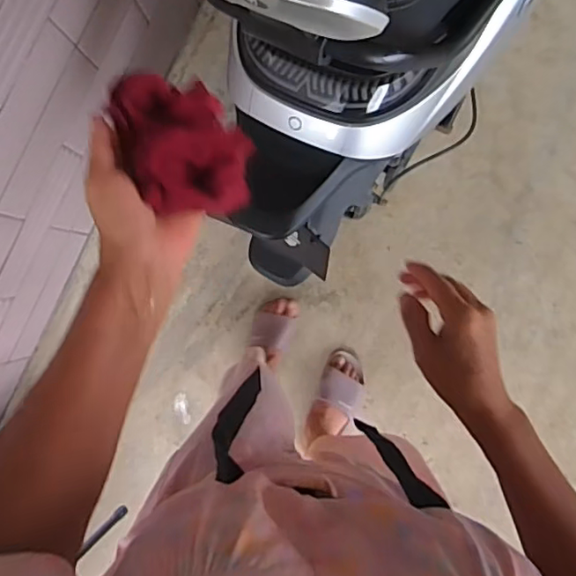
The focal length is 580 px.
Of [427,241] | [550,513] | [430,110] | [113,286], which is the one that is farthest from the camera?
[427,241]

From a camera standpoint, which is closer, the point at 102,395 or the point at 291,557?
the point at 291,557

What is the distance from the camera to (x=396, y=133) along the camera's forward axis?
0.761m

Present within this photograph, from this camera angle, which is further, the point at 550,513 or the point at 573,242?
the point at 573,242

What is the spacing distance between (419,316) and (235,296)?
0.894 m

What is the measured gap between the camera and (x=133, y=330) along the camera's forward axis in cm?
38.7

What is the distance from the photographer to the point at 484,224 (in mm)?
1307

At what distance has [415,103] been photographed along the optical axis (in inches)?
28.94

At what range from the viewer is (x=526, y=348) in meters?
1.295

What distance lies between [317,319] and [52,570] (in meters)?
1.017

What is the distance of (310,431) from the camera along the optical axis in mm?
1241

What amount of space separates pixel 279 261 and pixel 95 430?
71.6cm

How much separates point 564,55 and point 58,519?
4.514 feet

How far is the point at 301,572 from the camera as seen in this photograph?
326 mm

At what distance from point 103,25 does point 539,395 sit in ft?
3.779

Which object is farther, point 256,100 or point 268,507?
point 256,100

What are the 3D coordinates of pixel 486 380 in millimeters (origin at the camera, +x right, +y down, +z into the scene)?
(146, 66, 441)

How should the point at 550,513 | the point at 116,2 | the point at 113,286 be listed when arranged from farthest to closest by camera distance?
the point at 116,2
the point at 550,513
the point at 113,286

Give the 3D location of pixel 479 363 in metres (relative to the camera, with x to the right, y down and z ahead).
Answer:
(0.140, 0.053, 0.438)

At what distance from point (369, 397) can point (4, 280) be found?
2.572ft

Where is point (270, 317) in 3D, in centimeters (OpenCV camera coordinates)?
(-3.7, 5.8, 124.5)

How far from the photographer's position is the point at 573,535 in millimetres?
423

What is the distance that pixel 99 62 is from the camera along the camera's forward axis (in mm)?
996
